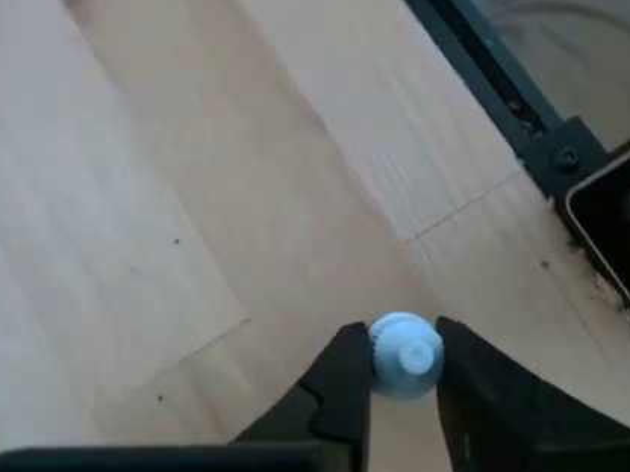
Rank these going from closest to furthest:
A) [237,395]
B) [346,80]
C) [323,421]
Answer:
[323,421] < [237,395] < [346,80]

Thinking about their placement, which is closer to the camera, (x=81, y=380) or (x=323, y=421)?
(x=323, y=421)

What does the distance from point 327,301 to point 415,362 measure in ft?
0.154

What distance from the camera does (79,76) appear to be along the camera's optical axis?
0.490ft

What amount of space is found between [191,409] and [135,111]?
85mm

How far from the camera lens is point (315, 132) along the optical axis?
145 mm

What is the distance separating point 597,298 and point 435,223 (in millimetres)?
51

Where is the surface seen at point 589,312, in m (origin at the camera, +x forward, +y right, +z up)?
(0.131, 0.077, -0.022)

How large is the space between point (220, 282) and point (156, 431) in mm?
41

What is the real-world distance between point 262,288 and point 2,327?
6.8 centimetres

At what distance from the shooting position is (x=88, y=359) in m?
0.131

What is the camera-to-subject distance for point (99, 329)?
13.2cm

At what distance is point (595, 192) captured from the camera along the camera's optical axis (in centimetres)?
11.6

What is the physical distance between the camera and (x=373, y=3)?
0.155 meters

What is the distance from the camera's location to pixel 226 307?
5.25 inches

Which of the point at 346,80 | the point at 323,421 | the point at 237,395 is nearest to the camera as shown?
the point at 323,421

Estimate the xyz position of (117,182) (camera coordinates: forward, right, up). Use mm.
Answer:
(142, -55, 15)

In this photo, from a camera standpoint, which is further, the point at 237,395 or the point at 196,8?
the point at 196,8

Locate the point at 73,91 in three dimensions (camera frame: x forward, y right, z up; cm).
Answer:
(14.8, -7.0, 4.2)

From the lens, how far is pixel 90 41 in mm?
152

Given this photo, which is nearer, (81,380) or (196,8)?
(81,380)

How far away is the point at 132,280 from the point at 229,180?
0.124 feet

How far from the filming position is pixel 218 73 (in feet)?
0.490
